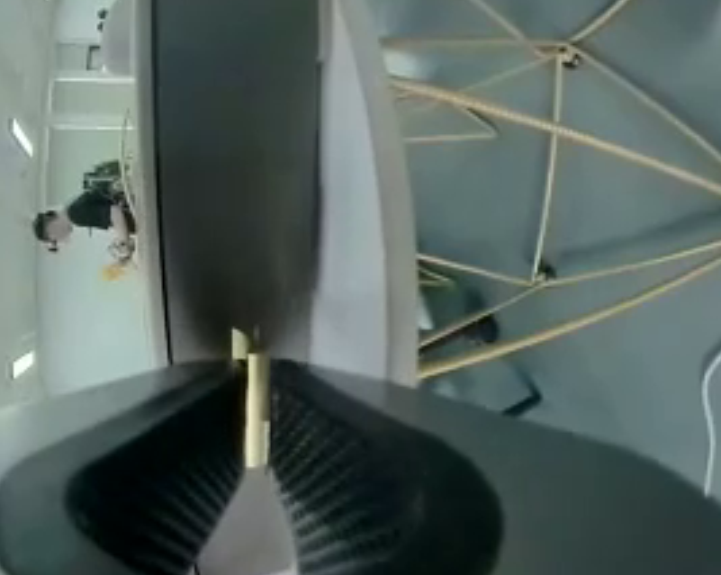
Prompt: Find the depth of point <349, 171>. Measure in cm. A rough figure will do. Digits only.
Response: 10

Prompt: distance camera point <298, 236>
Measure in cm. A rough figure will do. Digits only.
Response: 11

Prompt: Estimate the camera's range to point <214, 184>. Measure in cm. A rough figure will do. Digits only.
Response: 9

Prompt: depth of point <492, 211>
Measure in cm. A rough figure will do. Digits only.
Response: 86

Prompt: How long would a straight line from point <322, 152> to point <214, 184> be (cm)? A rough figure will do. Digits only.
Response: 3

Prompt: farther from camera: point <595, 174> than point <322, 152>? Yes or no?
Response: Yes.

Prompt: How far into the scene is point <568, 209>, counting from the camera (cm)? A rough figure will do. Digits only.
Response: 71

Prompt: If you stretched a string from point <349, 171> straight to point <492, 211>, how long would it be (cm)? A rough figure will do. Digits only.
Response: 82

